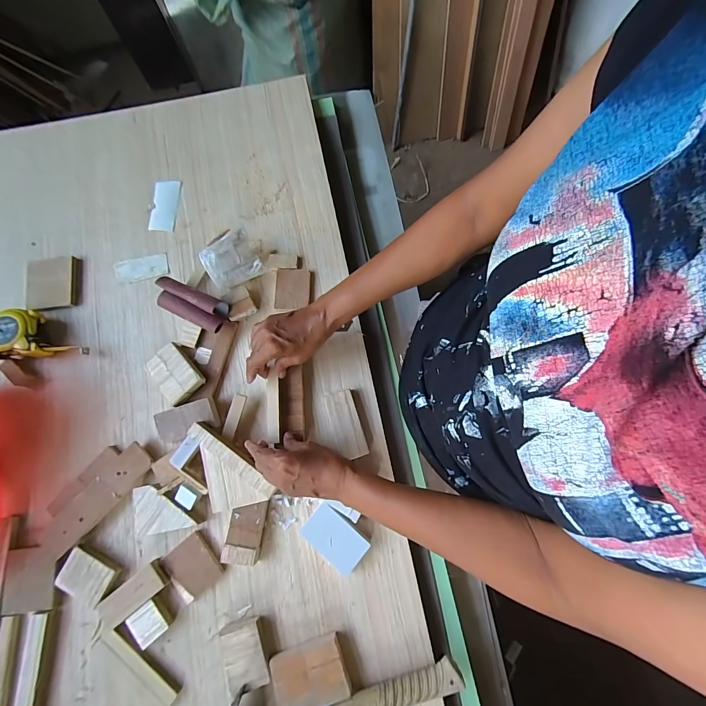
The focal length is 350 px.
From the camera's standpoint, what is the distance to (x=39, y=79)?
133.4 centimetres

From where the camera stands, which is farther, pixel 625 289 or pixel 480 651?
pixel 480 651

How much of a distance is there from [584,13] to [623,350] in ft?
6.043

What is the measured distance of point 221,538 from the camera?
0.452 meters

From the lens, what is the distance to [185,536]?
0.448 m

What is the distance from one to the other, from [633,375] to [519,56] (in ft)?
5.373

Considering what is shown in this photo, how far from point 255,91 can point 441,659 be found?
34.40 inches

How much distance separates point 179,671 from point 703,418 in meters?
0.578

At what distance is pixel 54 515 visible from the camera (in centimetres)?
44.5

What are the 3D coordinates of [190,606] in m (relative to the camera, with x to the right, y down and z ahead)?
(-0.205, 0.319, 0.435)

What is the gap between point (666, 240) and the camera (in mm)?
155

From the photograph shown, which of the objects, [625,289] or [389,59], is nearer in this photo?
[625,289]

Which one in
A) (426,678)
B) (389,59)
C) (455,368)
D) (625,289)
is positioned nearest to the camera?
(625,289)

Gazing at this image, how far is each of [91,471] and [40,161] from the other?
516 mm

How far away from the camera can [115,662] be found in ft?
1.356

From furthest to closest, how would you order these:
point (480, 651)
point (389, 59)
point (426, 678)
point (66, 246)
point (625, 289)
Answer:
point (389, 59) → point (66, 246) → point (480, 651) → point (426, 678) → point (625, 289)

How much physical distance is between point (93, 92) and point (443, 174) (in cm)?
151.1

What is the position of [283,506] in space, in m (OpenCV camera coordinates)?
(-0.092, 0.203, 0.457)

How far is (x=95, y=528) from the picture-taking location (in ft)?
1.485

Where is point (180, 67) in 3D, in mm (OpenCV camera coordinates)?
(-729, -1206, 1459)

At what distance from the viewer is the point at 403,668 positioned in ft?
1.348

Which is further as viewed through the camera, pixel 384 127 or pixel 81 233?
pixel 384 127

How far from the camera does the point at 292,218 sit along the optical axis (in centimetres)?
54.4
